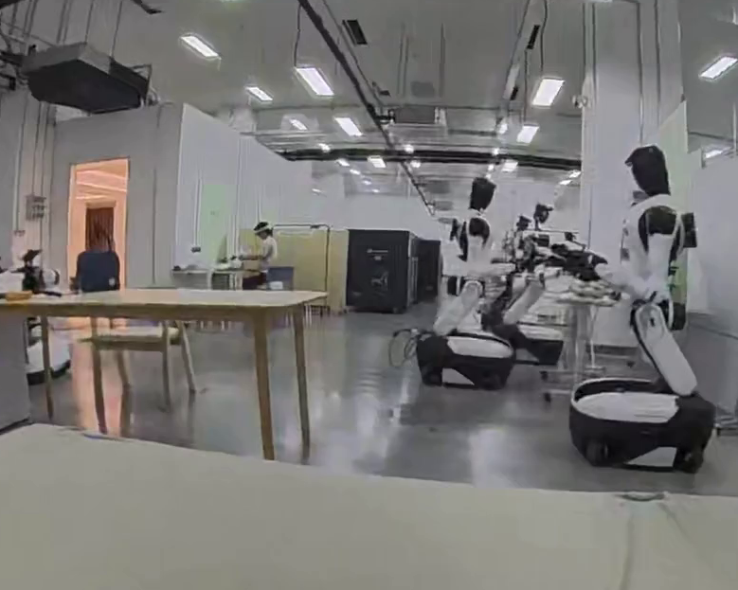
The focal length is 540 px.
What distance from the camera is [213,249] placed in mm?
7872

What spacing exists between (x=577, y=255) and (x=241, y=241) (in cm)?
704.4

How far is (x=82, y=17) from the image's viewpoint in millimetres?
6925

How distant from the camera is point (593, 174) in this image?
548.8cm

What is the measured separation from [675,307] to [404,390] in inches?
80.78

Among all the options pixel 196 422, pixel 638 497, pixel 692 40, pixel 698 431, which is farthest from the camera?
pixel 692 40

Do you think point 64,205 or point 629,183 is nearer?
point 629,183

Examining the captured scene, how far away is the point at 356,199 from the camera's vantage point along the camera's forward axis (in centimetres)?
859.8

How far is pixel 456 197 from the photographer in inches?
329.87

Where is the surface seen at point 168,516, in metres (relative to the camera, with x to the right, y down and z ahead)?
(-0.358, 0.374, 0.845)

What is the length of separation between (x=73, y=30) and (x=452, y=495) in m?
8.76

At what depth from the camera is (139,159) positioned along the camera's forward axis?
279.42 inches

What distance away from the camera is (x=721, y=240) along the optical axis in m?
3.04

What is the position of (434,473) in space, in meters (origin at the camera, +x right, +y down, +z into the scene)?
(0.281, 0.776, 2.248)

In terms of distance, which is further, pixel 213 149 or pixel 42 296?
pixel 213 149

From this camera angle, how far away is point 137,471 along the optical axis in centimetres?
104.3

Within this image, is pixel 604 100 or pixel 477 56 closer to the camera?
pixel 604 100

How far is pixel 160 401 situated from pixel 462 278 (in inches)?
90.02

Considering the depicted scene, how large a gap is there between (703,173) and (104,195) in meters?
7.52

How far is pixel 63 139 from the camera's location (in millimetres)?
7321

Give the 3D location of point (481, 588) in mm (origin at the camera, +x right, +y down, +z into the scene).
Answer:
(151, 402, 652)

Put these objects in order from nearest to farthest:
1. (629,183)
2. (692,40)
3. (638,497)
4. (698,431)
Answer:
1. (638,497)
2. (698,431)
3. (629,183)
4. (692,40)

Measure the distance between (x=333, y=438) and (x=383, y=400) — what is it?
84.5 centimetres
